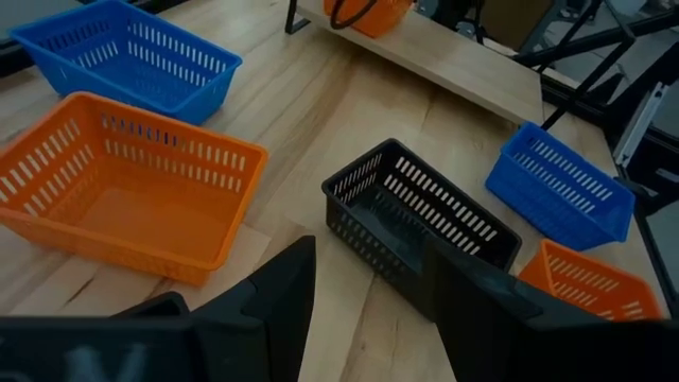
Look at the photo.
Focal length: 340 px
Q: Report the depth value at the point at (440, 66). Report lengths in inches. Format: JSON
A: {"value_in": 20.0}
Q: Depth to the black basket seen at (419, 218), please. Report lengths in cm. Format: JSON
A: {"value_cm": 35.7}
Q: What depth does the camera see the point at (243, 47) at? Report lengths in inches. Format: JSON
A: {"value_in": 18.5}
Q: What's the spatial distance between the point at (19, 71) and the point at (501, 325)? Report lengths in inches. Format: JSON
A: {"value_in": 17.9}
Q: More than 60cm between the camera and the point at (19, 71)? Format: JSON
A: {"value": false}
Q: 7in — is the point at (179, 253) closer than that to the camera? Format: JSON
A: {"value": false}
